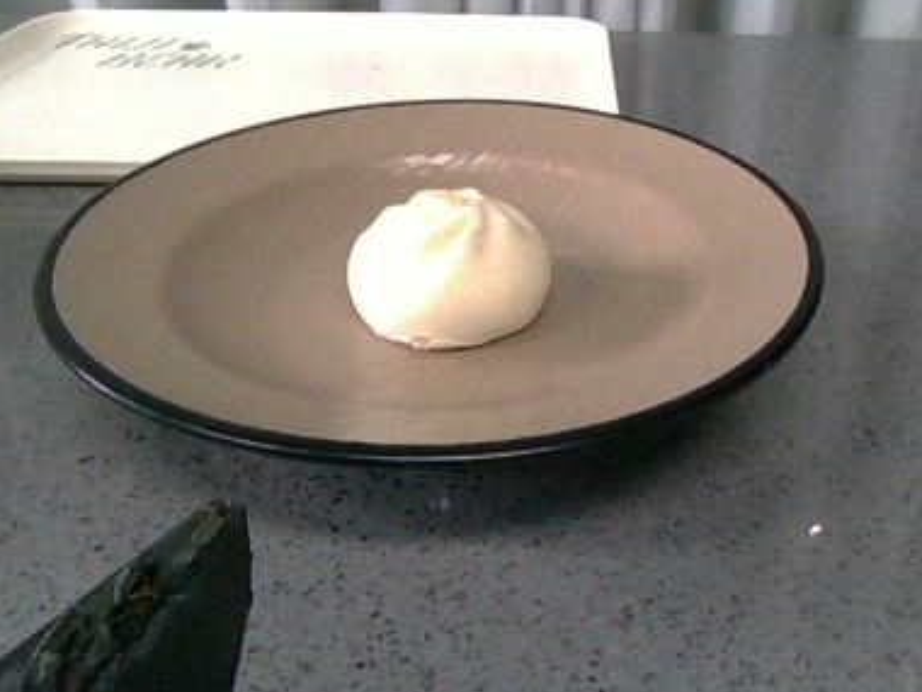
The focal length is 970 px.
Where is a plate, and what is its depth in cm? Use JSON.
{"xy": [192, 290], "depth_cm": 29.1}
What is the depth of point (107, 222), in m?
0.29
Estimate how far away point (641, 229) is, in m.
0.33
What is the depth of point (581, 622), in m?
0.22
